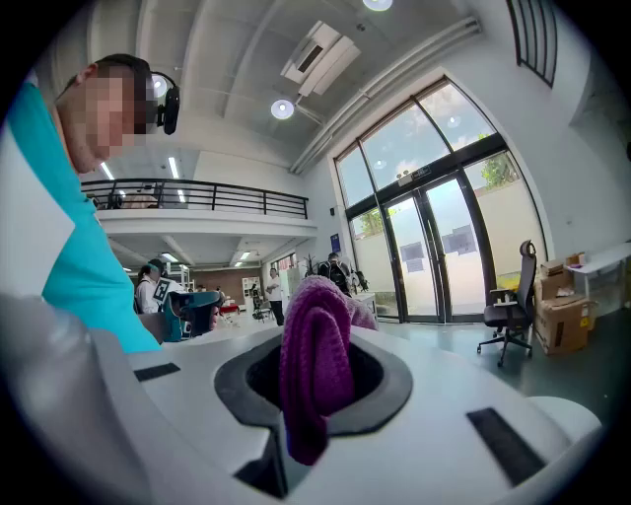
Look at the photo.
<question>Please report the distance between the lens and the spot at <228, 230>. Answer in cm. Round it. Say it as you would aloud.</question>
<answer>two hundred eighty-nine centimetres</answer>
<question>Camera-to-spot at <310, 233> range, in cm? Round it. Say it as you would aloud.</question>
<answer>four hundred twenty-four centimetres</answer>
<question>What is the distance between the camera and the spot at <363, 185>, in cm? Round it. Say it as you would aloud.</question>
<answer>three hundred forty-two centimetres</answer>
